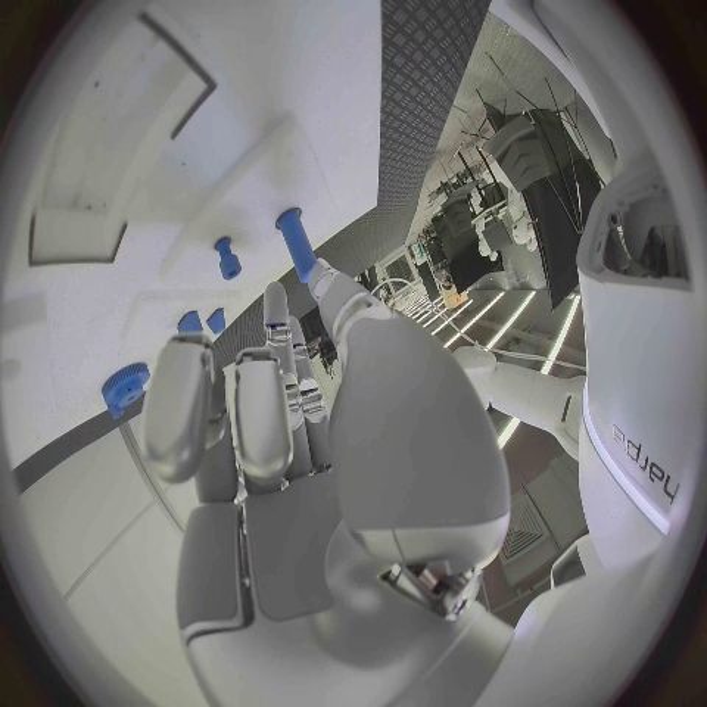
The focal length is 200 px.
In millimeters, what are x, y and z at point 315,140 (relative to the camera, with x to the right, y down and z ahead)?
(-16, -91, 82)

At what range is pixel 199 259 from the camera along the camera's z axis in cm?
10.4

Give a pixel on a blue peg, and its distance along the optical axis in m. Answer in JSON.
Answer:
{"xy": [293, 243], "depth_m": 0.119}

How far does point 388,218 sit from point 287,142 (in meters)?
0.234

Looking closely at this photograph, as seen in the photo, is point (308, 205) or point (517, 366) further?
point (517, 366)

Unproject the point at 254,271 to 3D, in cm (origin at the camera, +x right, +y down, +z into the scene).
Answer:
(-8.7, -6.1, 16.9)

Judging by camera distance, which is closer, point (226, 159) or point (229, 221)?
point (226, 159)

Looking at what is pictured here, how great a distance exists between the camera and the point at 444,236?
223.6cm

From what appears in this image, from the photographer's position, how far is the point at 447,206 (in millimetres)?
1470

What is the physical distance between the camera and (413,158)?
0.149 m

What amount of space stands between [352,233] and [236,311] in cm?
17.2

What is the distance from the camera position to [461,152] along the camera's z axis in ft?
4.075

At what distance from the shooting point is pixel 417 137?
0.122 meters

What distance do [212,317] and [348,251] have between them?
0.220 meters

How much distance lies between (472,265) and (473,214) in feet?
2.680

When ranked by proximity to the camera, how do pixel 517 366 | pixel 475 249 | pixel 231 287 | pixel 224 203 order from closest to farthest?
pixel 224 203 → pixel 231 287 → pixel 517 366 → pixel 475 249

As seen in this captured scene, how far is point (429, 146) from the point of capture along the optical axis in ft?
0.461

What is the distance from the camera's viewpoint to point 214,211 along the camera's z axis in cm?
8.0
